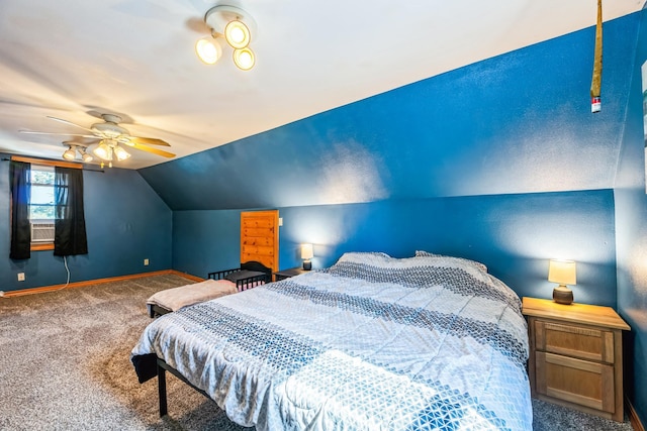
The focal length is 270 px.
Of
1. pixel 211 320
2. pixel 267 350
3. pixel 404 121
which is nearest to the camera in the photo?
pixel 267 350

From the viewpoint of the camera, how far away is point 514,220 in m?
2.49

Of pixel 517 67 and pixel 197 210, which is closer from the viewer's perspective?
pixel 517 67

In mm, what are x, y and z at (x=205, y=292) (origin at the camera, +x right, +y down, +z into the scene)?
(-1401, 914, 3264)

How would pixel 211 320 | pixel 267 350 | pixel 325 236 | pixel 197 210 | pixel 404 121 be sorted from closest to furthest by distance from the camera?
pixel 267 350 → pixel 211 320 → pixel 404 121 → pixel 325 236 → pixel 197 210

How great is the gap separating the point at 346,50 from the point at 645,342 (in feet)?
8.12

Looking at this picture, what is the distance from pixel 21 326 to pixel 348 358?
4225 mm

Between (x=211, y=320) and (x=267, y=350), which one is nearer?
(x=267, y=350)

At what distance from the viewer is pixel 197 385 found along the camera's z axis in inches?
57.4

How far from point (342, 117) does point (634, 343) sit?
2.65m

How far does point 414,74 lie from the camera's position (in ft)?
6.36

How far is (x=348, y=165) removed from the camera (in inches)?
119

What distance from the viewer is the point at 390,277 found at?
263 centimetres

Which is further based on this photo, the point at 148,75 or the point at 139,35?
the point at 148,75

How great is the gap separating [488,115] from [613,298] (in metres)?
1.70

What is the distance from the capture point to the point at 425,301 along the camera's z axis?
80.1 inches

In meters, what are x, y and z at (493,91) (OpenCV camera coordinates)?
(1.20, -0.87, 1.93)

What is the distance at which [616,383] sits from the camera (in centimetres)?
174

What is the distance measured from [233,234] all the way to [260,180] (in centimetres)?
151

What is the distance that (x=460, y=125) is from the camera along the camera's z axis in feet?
7.29

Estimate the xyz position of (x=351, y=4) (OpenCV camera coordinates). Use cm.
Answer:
(13, -101, 131)

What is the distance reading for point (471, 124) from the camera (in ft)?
7.15

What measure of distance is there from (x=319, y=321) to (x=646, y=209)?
2012 millimetres
